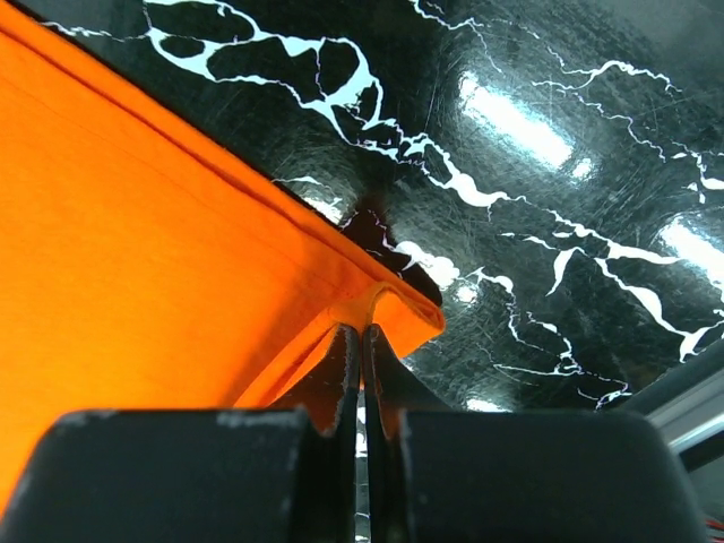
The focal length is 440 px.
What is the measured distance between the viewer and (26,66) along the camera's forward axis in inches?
5.85

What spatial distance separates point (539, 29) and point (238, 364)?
189 mm

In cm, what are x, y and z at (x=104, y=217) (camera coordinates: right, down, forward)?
(-10.7, -2.4, 18.0)

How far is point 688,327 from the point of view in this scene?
189 millimetres

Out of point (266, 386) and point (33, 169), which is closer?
point (33, 169)

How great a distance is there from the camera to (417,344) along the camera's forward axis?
0.20m

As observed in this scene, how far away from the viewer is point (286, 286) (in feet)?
0.63

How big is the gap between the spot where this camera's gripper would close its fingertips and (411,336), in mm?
50

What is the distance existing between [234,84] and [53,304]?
0.473 ft

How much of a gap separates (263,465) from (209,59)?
14.3cm

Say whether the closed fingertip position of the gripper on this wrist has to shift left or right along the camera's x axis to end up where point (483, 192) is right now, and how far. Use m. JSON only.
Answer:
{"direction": "right", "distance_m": 0.045}

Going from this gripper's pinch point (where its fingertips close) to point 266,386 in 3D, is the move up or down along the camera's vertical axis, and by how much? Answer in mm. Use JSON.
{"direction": "down", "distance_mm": 37}

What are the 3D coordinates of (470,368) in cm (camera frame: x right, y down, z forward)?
(5.0, 4.4, 21.2)

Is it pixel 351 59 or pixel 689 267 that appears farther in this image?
pixel 689 267

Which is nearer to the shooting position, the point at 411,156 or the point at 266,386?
the point at 411,156

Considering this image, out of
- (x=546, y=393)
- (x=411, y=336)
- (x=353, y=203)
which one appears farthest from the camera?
(x=546, y=393)

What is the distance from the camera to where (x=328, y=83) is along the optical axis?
0.476 ft

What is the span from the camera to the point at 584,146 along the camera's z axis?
150 millimetres

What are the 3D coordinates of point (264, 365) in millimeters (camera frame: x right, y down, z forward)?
(-51, 45, 221)

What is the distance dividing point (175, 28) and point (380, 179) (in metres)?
0.08

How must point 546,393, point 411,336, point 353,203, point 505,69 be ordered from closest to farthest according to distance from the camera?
1. point 505,69
2. point 353,203
3. point 411,336
4. point 546,393

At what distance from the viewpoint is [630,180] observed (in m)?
0.15

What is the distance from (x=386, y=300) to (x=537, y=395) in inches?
3.85

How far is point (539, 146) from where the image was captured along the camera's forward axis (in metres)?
0.15

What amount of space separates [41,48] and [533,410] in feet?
0.83

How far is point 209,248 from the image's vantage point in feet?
0.61

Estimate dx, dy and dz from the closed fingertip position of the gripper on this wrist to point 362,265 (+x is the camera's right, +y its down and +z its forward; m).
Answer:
(0.000, -0.024, 0.033)
